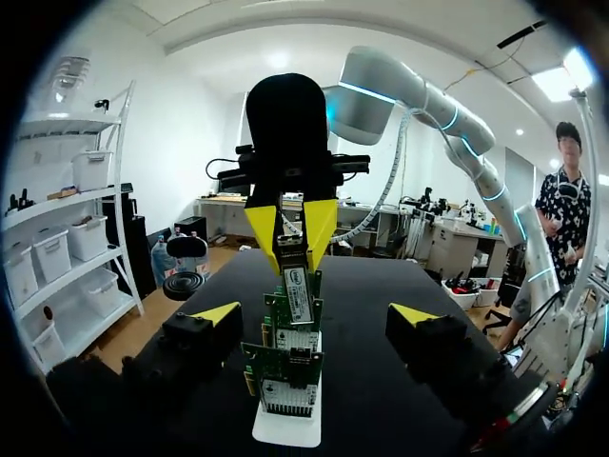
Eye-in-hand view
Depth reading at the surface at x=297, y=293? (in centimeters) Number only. 11.5
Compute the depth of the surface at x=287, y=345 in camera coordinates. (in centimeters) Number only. 21.2
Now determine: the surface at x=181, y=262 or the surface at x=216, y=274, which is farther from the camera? surface at x=181, y=262
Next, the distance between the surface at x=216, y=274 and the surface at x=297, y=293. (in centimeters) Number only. 49.7
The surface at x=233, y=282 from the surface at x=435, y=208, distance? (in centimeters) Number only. 213.6
